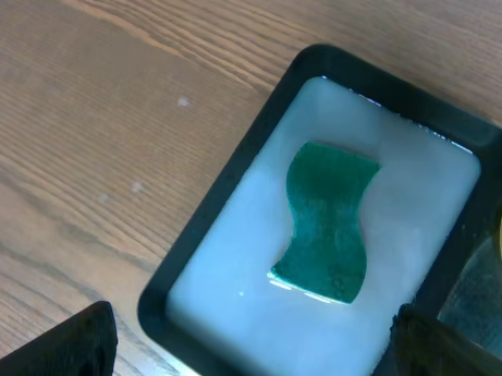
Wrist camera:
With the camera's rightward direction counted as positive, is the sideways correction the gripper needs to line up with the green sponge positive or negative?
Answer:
Positive
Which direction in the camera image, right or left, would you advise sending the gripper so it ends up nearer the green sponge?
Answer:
Right
